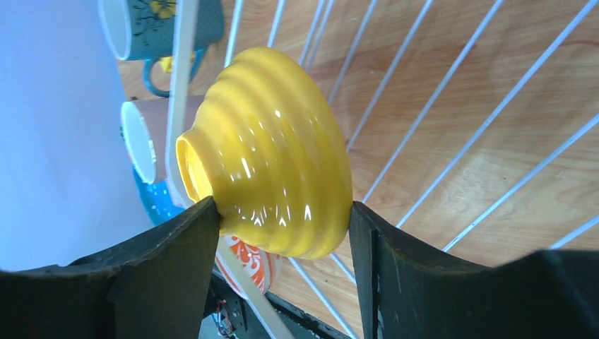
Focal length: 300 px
Planning a pinch grasp on the yellow bowl at column 263, row 155: how wide is it? Answer: 67 millimeters.
Along whichever side is longest, how long is the yellow bowl at column 263, row 155? Answer: 94 millimeters.
Checking: how far is the yellow bowl at column 263, row 155 from my camera right now? Answer: 128 millimeters.
